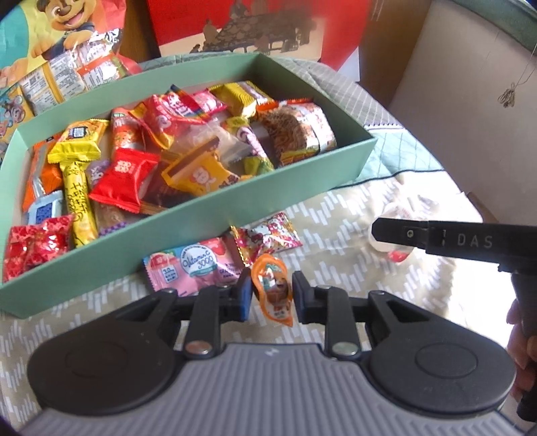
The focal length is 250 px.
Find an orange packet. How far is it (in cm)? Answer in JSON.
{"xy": [269, 271], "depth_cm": 14.1}
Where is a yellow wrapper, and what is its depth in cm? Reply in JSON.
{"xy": [84, 229], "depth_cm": 16.2}
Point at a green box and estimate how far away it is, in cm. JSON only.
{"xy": [114, 256], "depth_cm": 14.5}
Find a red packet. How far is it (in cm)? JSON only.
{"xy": [118, 188], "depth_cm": 18.8}
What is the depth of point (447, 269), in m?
0.208
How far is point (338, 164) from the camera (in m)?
0.217
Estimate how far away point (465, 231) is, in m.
0.098
